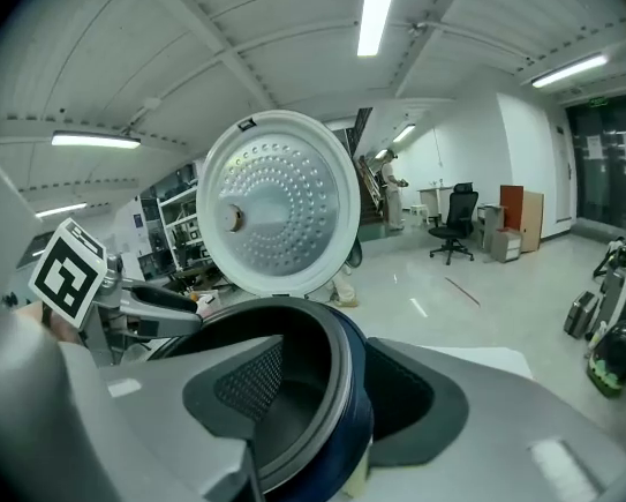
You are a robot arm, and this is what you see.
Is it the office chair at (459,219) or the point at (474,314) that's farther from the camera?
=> the office chair at (459,219)
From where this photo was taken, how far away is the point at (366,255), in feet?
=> approximately 10.1 ft
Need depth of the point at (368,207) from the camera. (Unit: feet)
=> approximately 16.7 ft
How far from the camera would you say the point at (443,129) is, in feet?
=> approximately 8.5 ft
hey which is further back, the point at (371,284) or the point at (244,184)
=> the point at (371,284)
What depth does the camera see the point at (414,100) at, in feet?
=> approximately 7.0 ft
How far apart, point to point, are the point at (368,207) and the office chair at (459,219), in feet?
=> approximately 10.7 ft
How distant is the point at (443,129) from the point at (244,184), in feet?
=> approximately 14.2 ft
